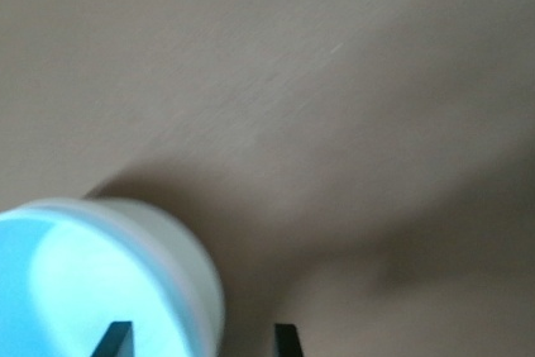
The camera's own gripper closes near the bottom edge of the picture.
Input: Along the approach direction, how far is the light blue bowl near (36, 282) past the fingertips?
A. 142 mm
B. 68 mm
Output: B.
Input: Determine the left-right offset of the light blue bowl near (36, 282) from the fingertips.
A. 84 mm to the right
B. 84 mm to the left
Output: B.
